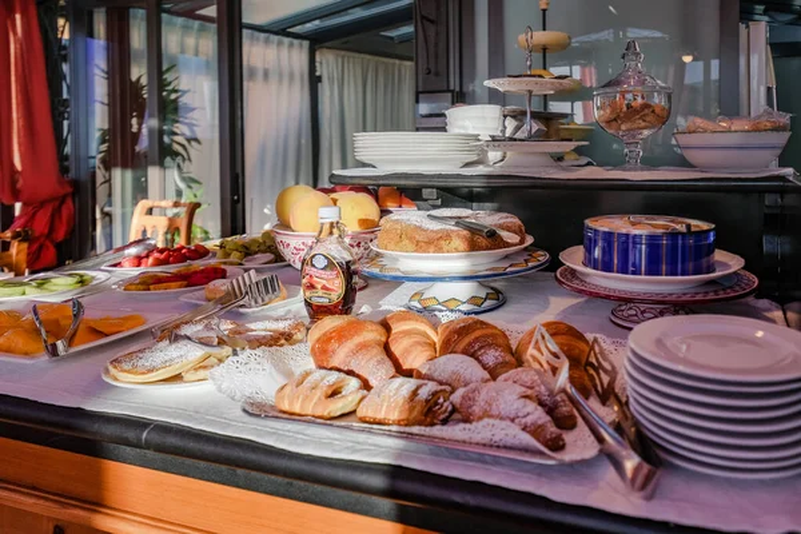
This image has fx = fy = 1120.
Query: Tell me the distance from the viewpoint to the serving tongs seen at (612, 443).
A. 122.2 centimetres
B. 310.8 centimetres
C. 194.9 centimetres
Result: A
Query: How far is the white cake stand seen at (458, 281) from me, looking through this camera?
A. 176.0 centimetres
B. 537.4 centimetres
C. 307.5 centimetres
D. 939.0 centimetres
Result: A
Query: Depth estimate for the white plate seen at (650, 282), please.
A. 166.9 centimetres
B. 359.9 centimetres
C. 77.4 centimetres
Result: A
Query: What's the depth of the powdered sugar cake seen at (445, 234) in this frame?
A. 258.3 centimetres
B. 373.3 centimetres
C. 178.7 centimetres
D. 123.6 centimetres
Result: C
